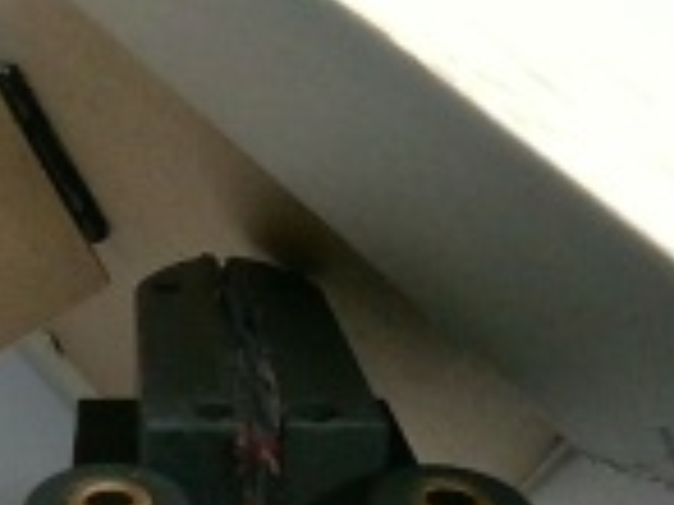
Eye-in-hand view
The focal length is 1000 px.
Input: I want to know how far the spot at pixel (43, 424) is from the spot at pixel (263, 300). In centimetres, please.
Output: That's roughly 16.4 centimetres.
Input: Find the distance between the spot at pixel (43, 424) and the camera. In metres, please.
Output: Approximately 0.244 metres.
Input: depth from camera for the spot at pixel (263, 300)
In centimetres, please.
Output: Close to 10.0 centimetres.
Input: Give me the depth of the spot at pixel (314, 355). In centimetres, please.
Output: About 9.1 centimetres from the camera.
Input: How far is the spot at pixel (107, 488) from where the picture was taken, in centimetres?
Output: Roughly 7.1 centimetres from the viewpoint.
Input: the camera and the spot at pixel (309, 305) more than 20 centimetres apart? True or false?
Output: false
